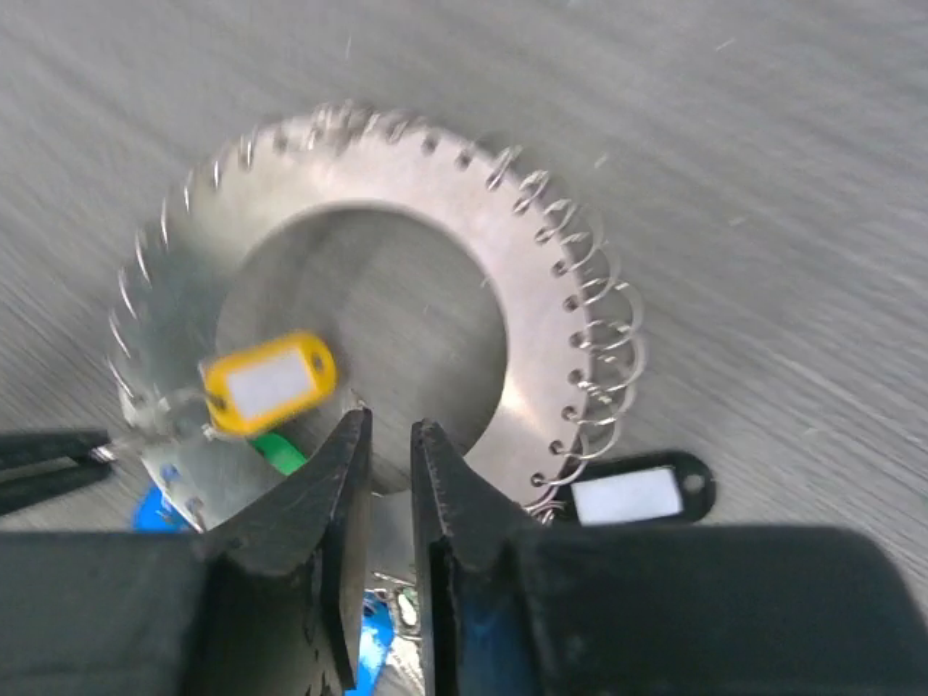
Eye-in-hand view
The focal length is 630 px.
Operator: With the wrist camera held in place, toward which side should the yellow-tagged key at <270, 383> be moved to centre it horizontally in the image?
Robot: right
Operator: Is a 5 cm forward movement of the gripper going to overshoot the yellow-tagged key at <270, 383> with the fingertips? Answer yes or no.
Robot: yes
